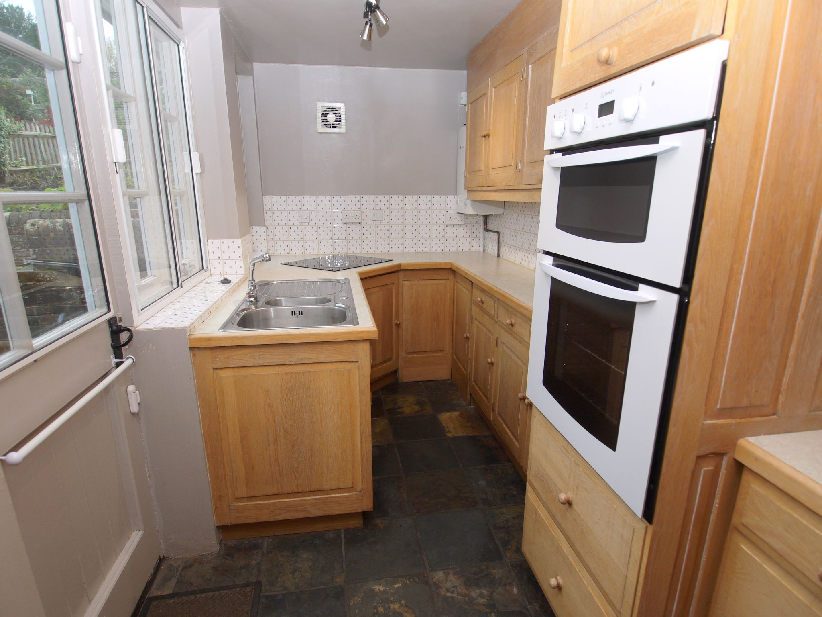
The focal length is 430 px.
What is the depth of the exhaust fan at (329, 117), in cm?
315.9
